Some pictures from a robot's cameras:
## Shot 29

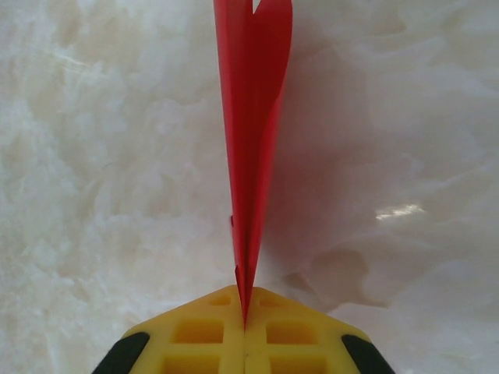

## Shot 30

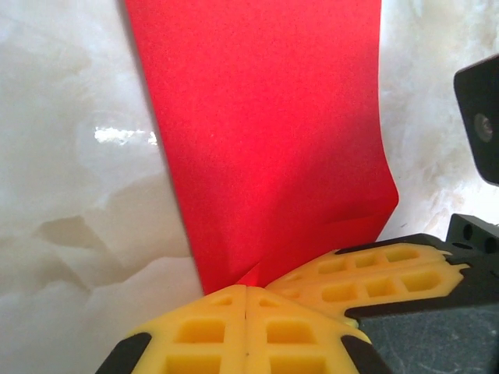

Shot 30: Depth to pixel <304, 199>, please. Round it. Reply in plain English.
4 inches, roughly.
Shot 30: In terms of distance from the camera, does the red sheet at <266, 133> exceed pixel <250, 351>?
Yep
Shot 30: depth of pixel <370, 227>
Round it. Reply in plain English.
The camera is 5 inches from pixel <370, 227>.
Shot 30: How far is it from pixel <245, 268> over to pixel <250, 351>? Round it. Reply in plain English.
About 2 inches.
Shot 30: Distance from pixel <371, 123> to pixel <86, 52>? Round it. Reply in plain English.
About 4 inches, straight-line.
